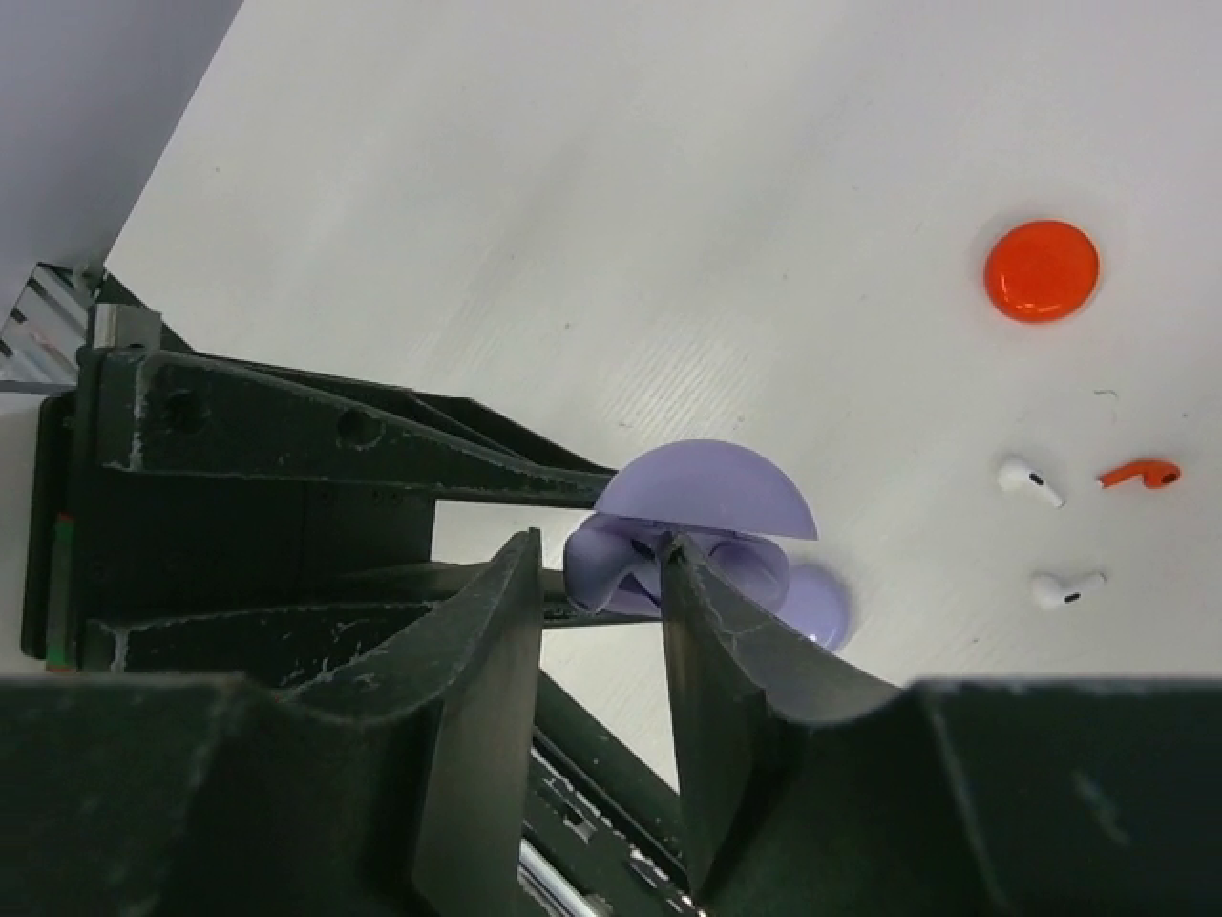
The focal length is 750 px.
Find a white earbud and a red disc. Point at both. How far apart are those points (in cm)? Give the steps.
White earbud: at (1016, 476), depth ≈ 36.4 cm
Red disc: at (1041, 272), depth ≈ 35.3 cm
Offset in the image plane ≈ 9.8 cm
Depth offset = 36.4 - 35.3 = 1.1 cm
Total distance = sqrt(offset in the image plane^2 + depth offset^2) = sqrt(9.8^2 + 1.1^2) = 9.9 cm
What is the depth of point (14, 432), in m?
0.130
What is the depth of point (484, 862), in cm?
7.9
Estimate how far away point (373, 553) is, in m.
0.193
